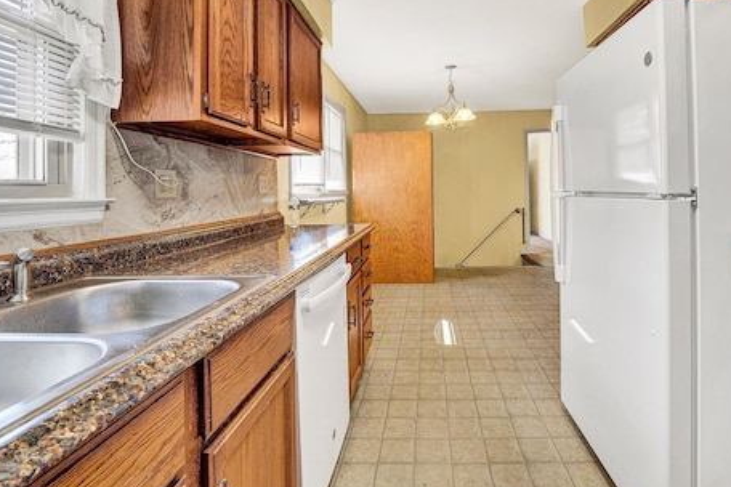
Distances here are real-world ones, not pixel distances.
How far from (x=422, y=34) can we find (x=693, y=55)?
8.16ft

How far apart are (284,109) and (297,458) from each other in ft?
4.73

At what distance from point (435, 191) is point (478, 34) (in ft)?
10.4

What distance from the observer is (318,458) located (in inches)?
59.4

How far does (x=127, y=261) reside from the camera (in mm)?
1416

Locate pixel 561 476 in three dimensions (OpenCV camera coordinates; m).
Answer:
(0.79, 0.92, 1.66)

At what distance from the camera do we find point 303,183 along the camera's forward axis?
3.59 metres

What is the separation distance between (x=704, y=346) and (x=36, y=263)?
1.75m

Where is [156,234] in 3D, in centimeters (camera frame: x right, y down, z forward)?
(-72, -4, 159)

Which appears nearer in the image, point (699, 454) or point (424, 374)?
point (699, 454)

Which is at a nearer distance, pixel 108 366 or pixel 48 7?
pixel 108 366

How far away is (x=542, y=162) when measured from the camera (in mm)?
7678

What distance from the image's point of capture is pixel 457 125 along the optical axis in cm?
544

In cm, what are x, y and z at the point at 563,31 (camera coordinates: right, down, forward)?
(157, -169, 300)

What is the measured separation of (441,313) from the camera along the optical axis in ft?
13.0

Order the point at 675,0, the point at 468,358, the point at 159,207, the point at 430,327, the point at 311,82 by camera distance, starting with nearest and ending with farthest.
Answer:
1. the point at 675,0
2. the point at 159,207
3. the point at 311,82
4. the point at 468,358
5. the point at 430,327

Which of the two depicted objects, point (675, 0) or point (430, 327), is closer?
point (675, 0)

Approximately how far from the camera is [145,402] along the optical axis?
2.19 ft

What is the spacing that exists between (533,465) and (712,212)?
125 centimetres

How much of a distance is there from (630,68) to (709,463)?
1.18 meters

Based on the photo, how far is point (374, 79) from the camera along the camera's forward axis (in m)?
4.45

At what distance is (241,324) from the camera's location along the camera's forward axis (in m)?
0.86

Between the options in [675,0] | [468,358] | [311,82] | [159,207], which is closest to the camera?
[675,0]
